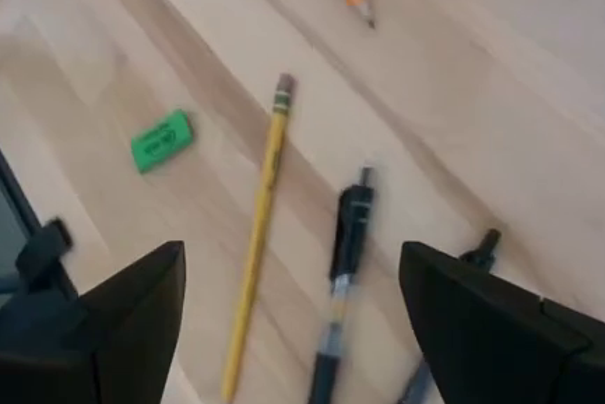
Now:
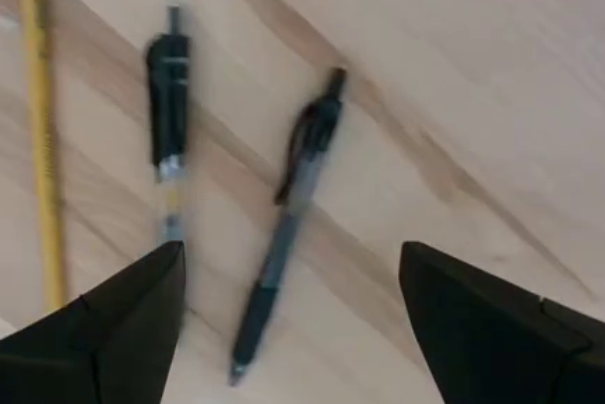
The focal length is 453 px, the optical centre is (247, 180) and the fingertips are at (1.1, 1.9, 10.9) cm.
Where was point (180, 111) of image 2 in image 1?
[358, 241]
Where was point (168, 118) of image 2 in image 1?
[347, 245]
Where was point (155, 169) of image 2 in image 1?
[331, 283]
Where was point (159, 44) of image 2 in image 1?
[351, 191]
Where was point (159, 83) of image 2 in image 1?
[346, 218]
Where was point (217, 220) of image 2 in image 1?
[374, 339]
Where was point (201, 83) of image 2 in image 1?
[378, 224]
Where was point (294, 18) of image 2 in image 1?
[458, 185]
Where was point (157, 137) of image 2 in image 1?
[336, 258]
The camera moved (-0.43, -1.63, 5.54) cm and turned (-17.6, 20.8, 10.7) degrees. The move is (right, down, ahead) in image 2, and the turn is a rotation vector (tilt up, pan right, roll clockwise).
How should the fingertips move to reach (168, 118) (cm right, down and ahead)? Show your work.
Match in image 1: (347, 245)
Lens distortion: small
With the camera's turn undone = (347, 245) rotated by (17.6, -20.8, -10.7) degrees = (177, 100)
Disparity in y = 100 - 118 = -18 px
Pixels from centre = 100 - 180 = -80 px
Depth = (focal length * move down - pixels from centre * move ahead) / disparity = (453 * (-1.63) - (-80) * 5.54) / (-18) = (-738.39 - (-443.2)) / (-18) = -295.19 / (-18) = 16.4 cm
Right of the camera = (x - centre x) * depth / focal length = (168 - 247) * 16.4 / 453 = -2.9 cm
Down from the camera = (y - centre y) * depth / focal length = (118 - 180) * 16.4 / 453 = -2.2 cm
From the fingertips = (right, down, depth) - fingertips = (-2.9, -2.2, 16.4) - (1.1, 1.9, 10.9) = (-4.0, -4.1, 5.5) cm
Between the fingers? no
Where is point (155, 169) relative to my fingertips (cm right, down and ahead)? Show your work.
Match in image 1: (331, 283)
Lens distortion: small
With the camera's turn undone = (331, 283) rotated by (17.6, -20.8, -10.7) degrees = (169, 140)
Disparity in y = 140 - 169 = -29 px
Pixels from centre = 140 - 180 = -40 px
Depth = (focal length * move down - pixels from centre * move ahead) / disparity = (453 * (-1.63) - (-40) * 5.54) / (-29) = (-738.39 - (-221.6)) / (-29) = -516.79 / (-29) = 17.8 cm
Right of the camera = (x - centre x) * depth / focal length = (155 - 247) * 17.8 / 453 = -3.6 cm
Down from the camera = (y - centre y) * depth / focal length = (169 - 180) * 17.8 / 453 = -0.4 cm
From the fingertips = (right, down, depth) - fingertips = (-3.6, -0.4, 17.8) - (1.1, 1.9, 10.9) = (-4.7, -2.3, 6.9) cm
Between the fingers? no
